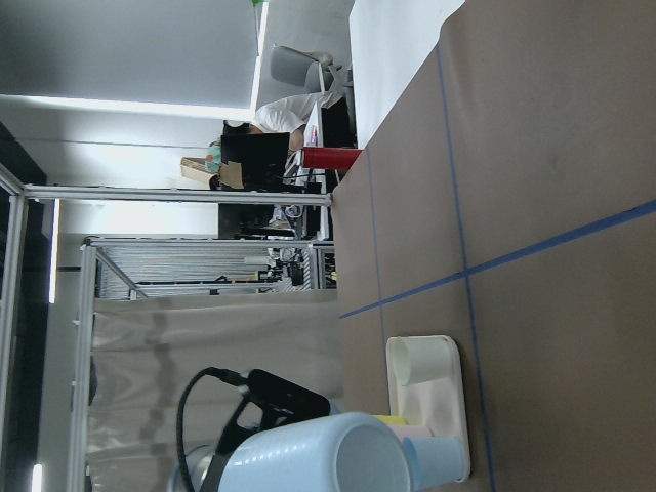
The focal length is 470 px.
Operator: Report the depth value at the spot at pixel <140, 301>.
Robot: The camera is 192.1 cm from the spot at pixel <140, 301>.
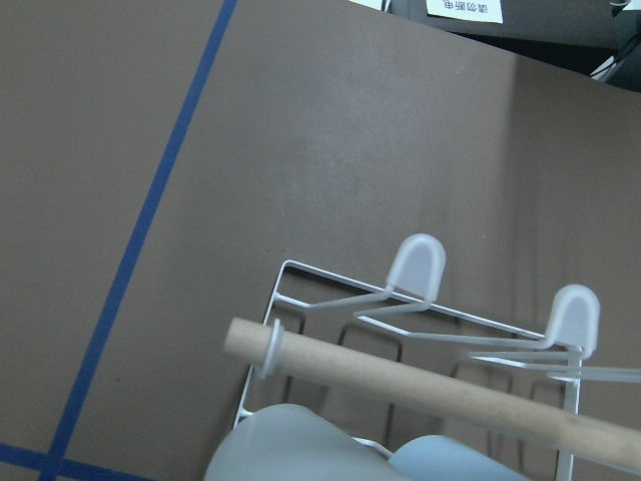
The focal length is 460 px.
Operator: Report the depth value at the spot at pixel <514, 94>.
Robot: The camera is 40.4 cm from the spot at pixel <514, 94>.
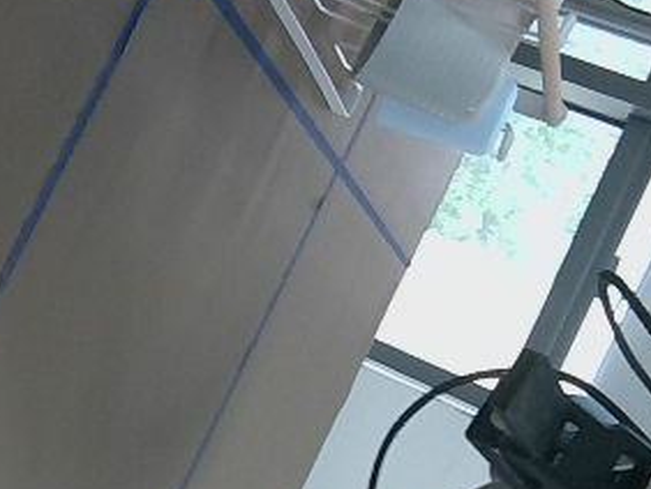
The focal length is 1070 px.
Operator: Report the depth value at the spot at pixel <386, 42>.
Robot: The camera is 67.4 cm from the spot at pixel <386, 42>.
